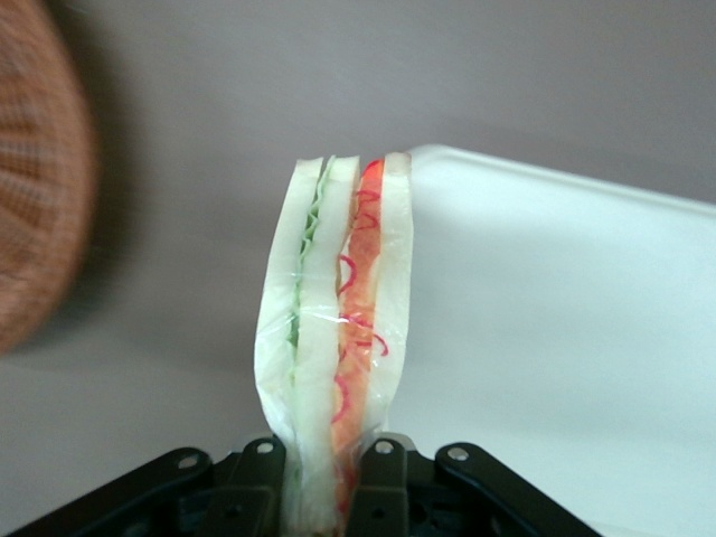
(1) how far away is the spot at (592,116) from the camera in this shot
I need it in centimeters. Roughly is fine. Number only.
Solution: 26
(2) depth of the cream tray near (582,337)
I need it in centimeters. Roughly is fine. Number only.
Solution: 29
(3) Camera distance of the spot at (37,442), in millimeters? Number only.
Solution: 343
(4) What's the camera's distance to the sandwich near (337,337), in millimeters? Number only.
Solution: 125
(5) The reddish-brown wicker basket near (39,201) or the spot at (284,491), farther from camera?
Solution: reddish-brown wicker basket near (39,201)
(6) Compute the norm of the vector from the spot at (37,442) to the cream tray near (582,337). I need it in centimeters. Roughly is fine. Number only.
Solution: 42
